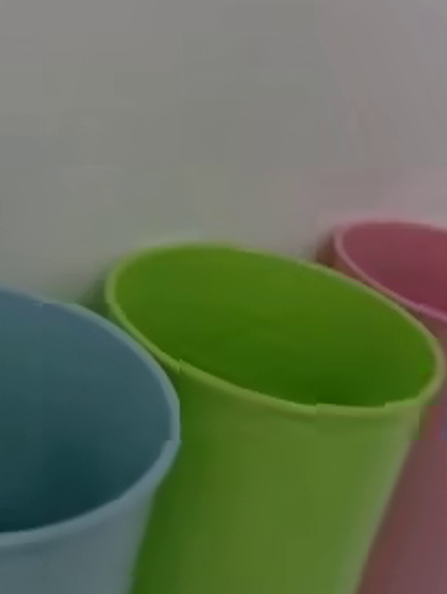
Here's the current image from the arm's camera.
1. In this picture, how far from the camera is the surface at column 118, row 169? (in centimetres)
Approximately 42.1 cm.
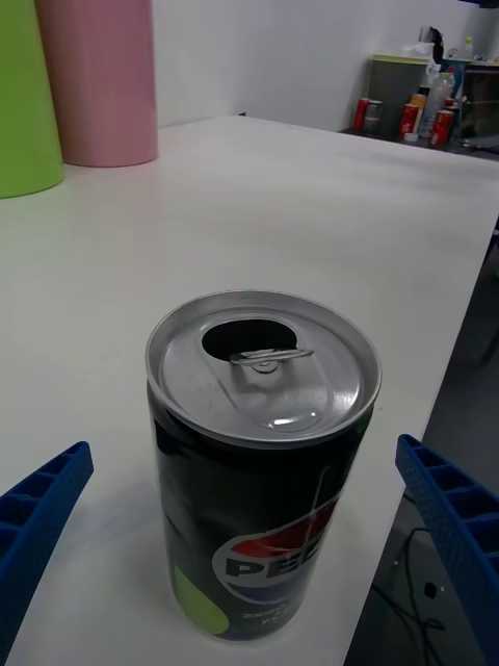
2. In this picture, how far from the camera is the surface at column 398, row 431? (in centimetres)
Approximately 21.1 cm.
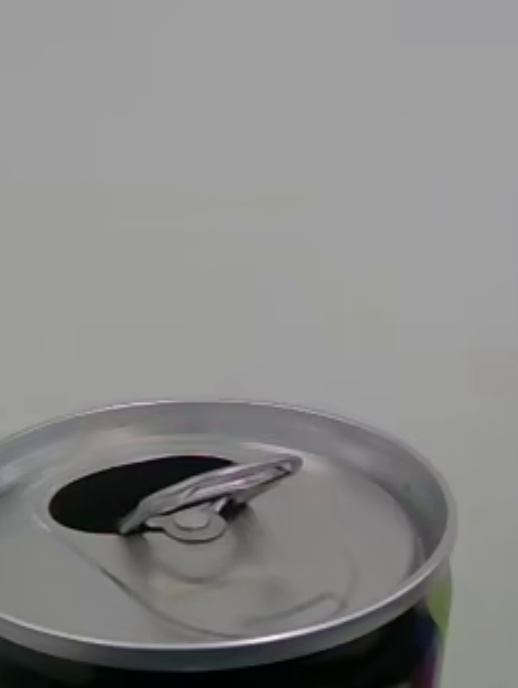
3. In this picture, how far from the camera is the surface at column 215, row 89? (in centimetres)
Approximately 25.9 cm.
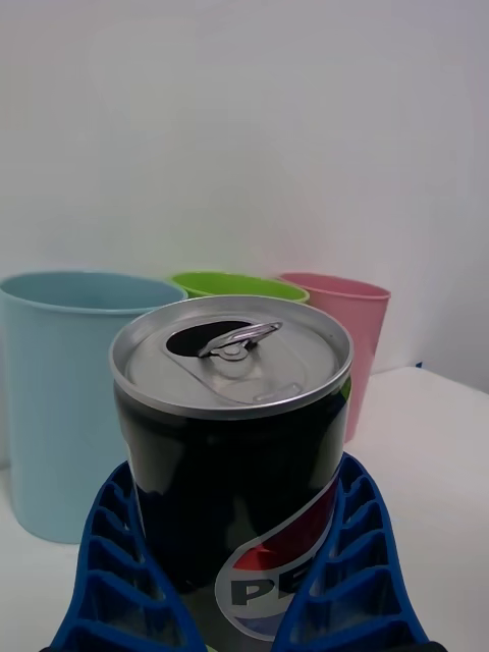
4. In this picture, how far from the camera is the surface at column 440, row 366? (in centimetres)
Approximately 107.6 cm.
